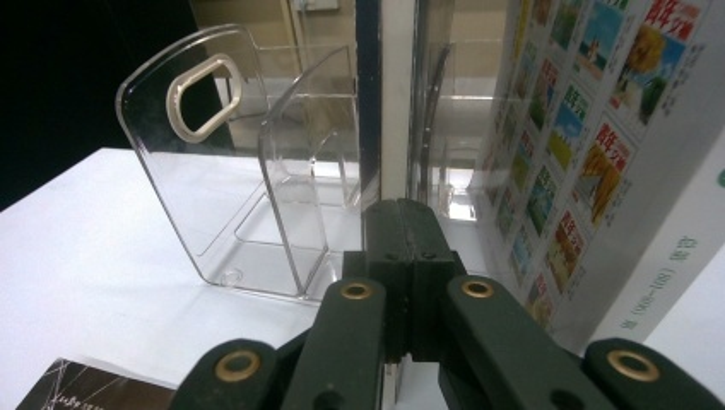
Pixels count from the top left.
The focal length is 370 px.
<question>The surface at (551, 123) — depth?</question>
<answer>6.3 in</answer>
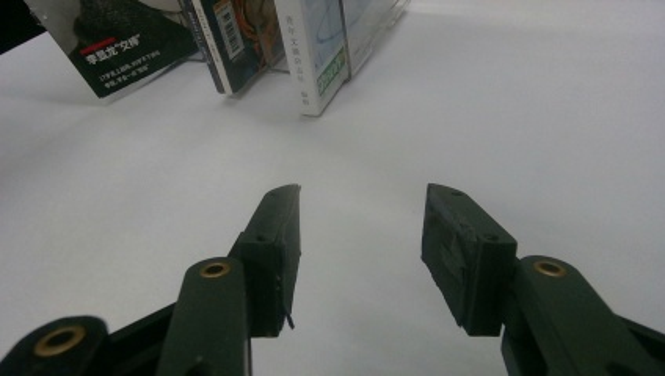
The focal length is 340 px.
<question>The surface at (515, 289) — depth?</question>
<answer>2.7 in</answer>
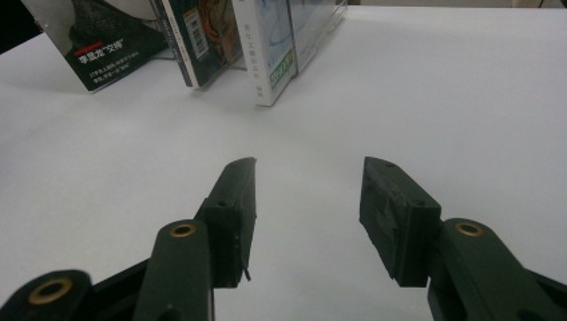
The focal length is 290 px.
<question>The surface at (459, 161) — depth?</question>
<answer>7.4 in</answer>
